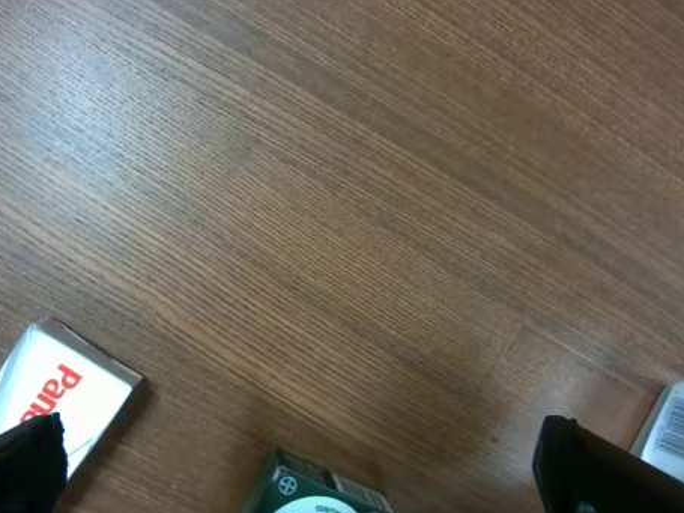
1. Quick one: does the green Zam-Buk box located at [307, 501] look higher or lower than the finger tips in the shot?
Lower.
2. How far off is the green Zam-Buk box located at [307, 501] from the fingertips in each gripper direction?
0.002 m right, 0.113 m down, 0.075 m forward.
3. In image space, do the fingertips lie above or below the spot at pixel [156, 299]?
Below.
